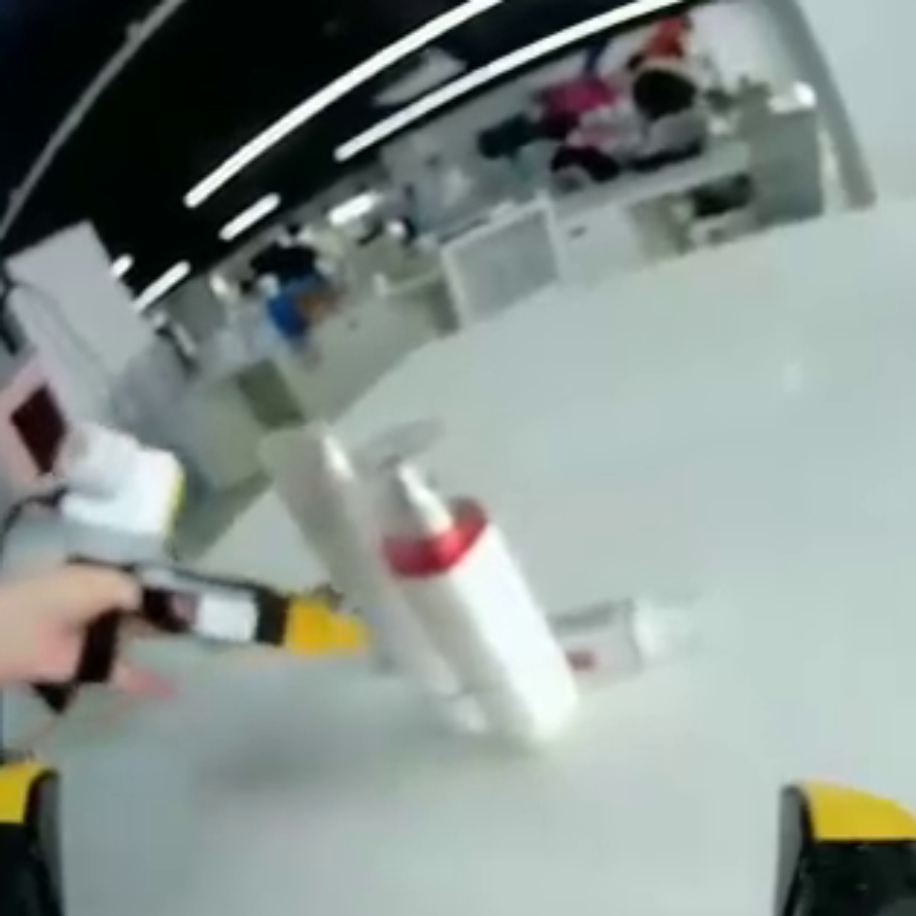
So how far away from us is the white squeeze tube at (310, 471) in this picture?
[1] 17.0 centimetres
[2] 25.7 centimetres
[2]
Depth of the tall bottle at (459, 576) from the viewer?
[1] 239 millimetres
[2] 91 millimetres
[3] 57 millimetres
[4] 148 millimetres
[1]
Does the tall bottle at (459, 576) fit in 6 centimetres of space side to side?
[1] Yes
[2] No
[1]
